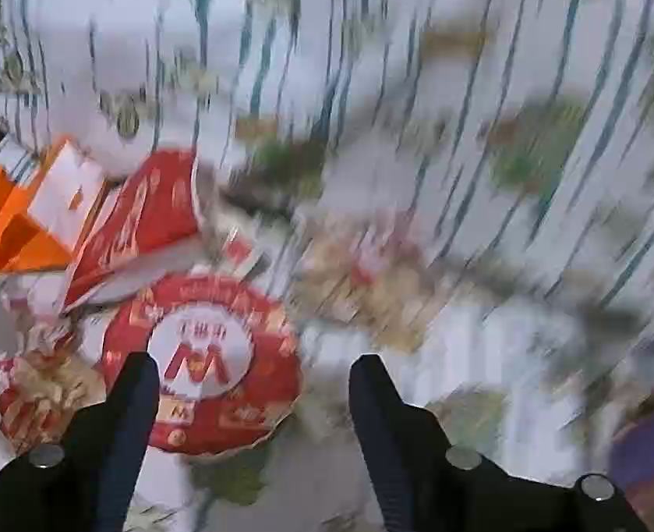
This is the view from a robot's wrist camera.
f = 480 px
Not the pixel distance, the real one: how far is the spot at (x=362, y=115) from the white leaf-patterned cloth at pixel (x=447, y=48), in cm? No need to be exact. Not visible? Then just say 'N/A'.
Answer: 6 cm
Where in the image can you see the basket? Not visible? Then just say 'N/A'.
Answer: N/A
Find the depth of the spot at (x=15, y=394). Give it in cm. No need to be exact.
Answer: 22 cm
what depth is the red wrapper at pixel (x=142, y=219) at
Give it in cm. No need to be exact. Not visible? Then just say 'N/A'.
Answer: 28 cm
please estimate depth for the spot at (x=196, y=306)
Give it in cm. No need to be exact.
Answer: 22 cm
